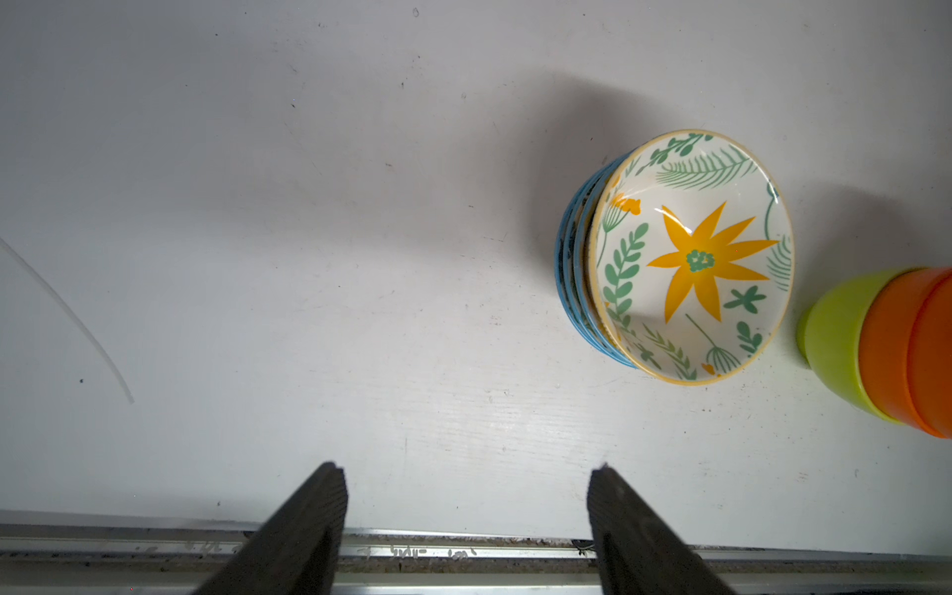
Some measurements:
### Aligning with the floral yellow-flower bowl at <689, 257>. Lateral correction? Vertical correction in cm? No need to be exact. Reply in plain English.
14 cm to the right and 1 cm up should do it.

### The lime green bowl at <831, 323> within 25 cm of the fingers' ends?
no

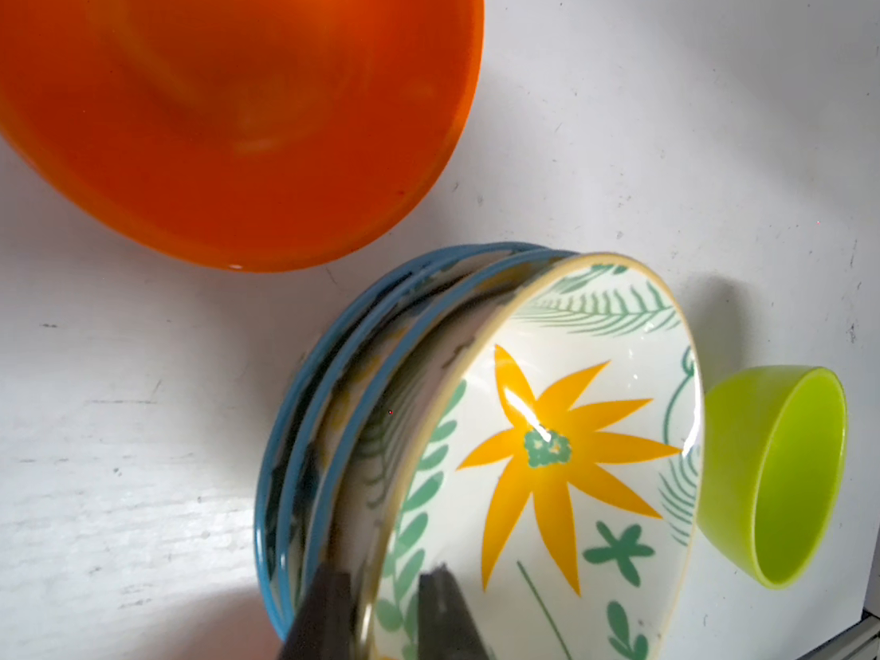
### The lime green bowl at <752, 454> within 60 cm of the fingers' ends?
yes

